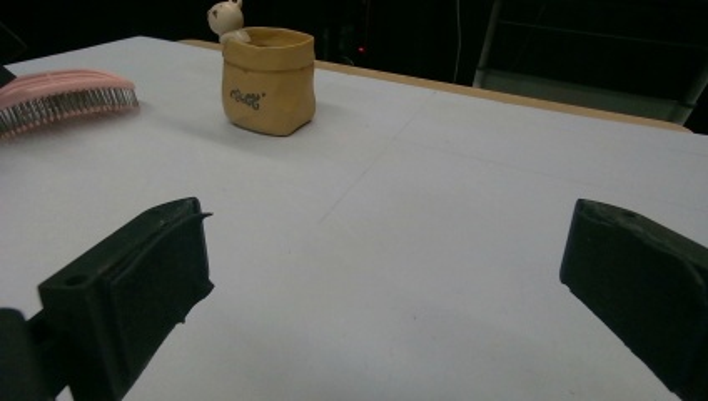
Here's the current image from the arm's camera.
Query: how far away is the spot at (460, 293) from the camera in this shot
Measure in millimetres.
Result: Approx. 187 mm
Query: how far away is the spot at (406, 32) from the camera in this shot
Measure in millimetres.
Result: Approx. 1722 mm
Query: how far away is the cup near (268, 79) from the camera in this shot
Measure in millimetres.
Result: Approx. 294 mm
Query: how far away is the brush near (57, 96) from the camera in this shot
Measure in millimetres.
Result: Approx. 321 mm
